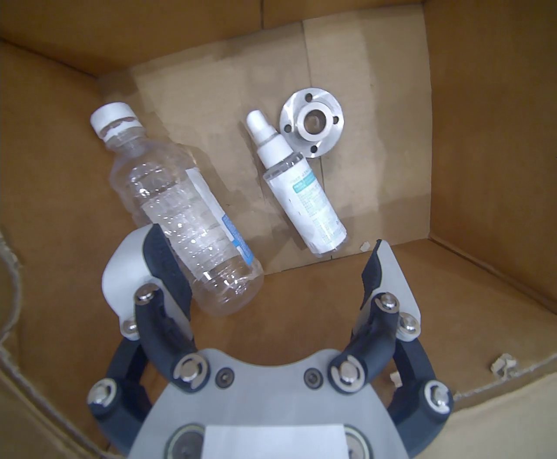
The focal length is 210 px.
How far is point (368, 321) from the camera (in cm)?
7.7
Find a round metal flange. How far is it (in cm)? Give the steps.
Location: (312, 118)
Opposite edges: (293, 94), (331, 148)
Apparent size = √((331 - 293)² + (148 - 94)²) = 66 px
True size ≈ 5.5 cm
Depth = focal length · true size / apparent size = 210 · 5.5 / 66 = 17.5 cm
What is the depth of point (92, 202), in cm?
13.7
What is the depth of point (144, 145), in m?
0.146
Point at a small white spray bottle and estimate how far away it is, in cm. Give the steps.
Location: (290, 179)
Opposite edges: (249, 113), (335, 249)
Apparent size = √((335 - 249)² + (249 - 113)²) = 161 px
True size ≈ 13.6 cm
Depth = focal length · true size / apparent size = 210 · 13.6 / 161 = 17.7 cm
